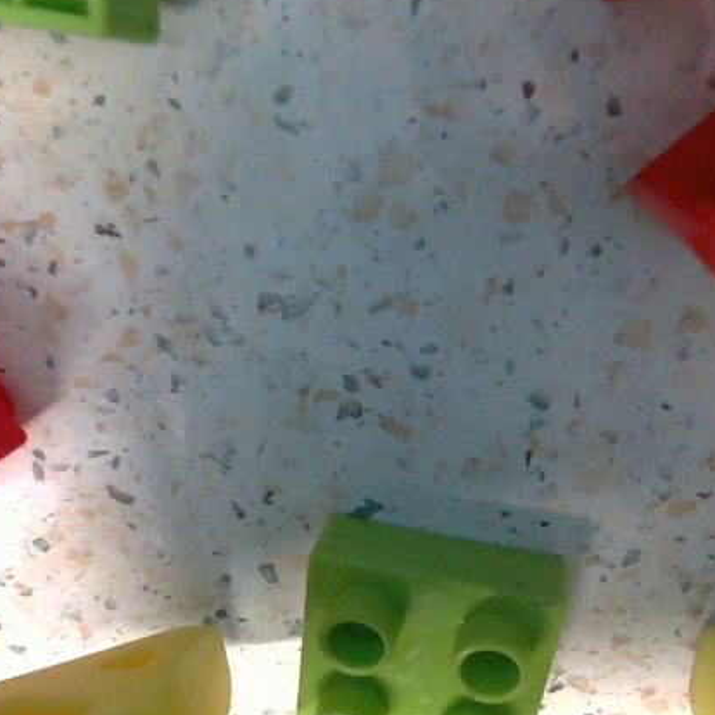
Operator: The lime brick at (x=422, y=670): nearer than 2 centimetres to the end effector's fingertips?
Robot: Yes
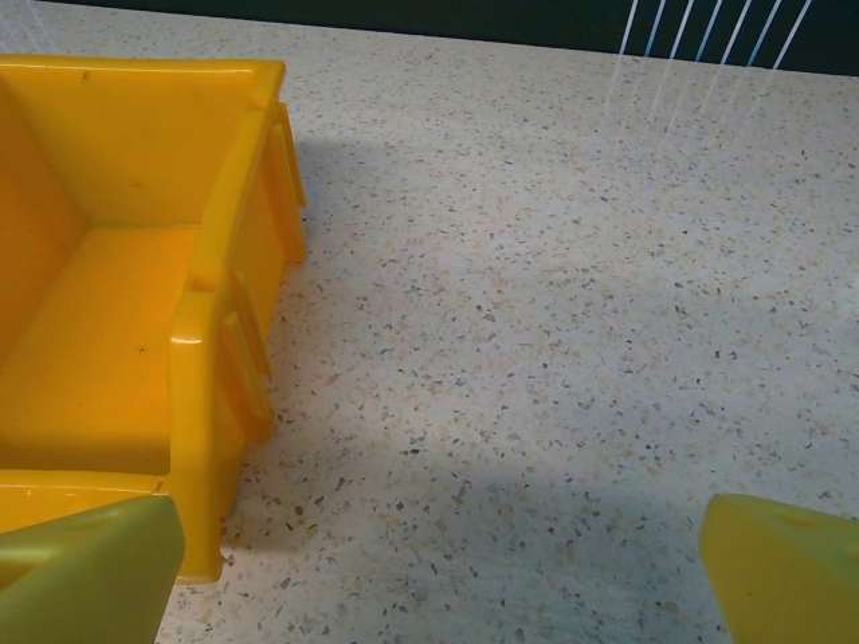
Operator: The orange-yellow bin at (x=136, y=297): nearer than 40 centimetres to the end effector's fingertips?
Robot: Yes
